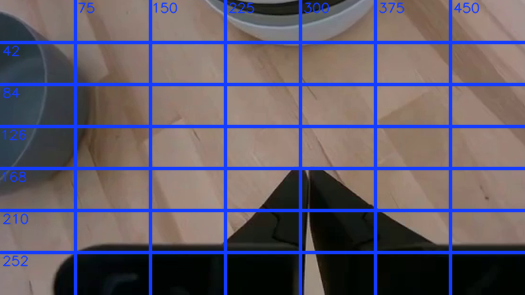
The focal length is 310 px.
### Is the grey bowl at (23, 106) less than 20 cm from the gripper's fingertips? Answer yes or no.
No

